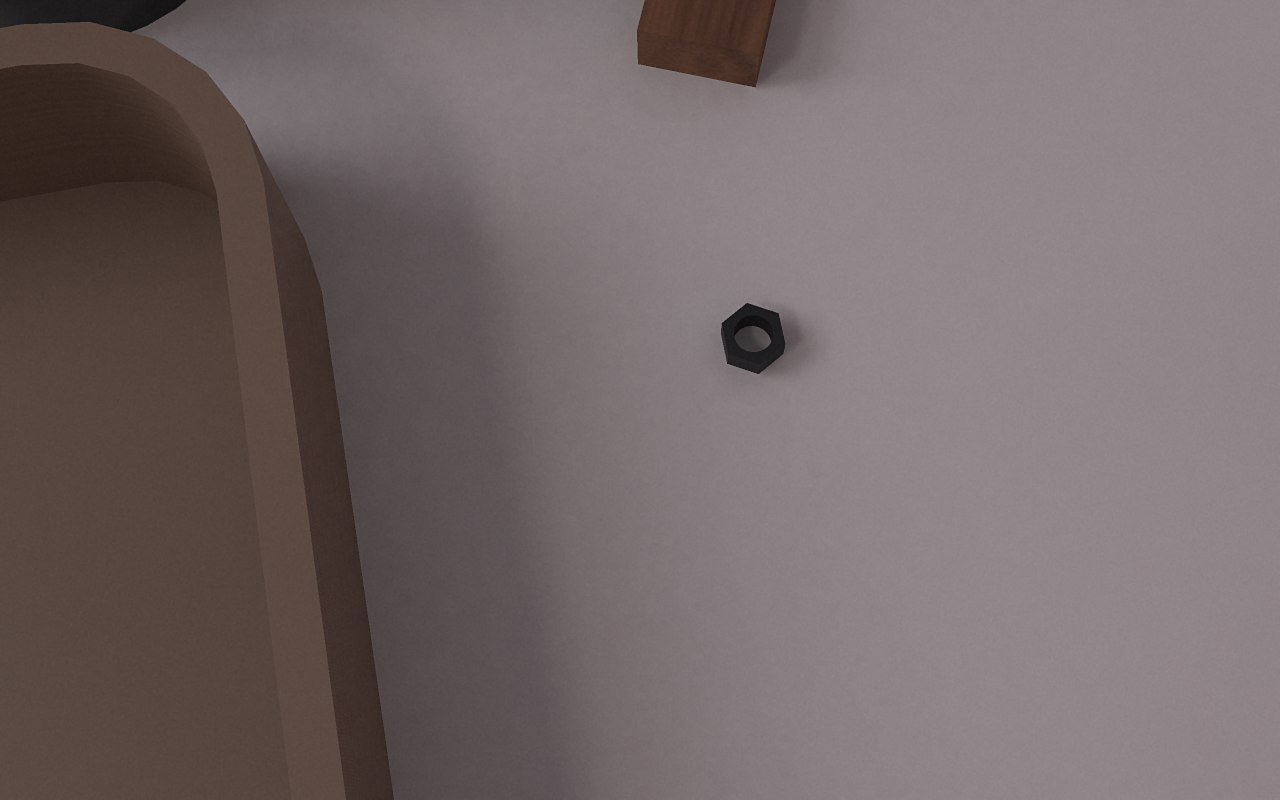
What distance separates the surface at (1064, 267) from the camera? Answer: 11.1 inches
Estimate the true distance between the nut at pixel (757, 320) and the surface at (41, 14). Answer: 5.3 inches
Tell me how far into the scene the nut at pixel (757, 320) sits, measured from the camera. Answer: 10.9 inches
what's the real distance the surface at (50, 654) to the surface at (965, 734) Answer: 5.7 inches
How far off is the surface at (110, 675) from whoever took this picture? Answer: 10.3 inches
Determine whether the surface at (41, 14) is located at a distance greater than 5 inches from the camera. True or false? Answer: True
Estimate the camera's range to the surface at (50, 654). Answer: 10.3 inches
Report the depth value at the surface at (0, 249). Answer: 11.2 inches
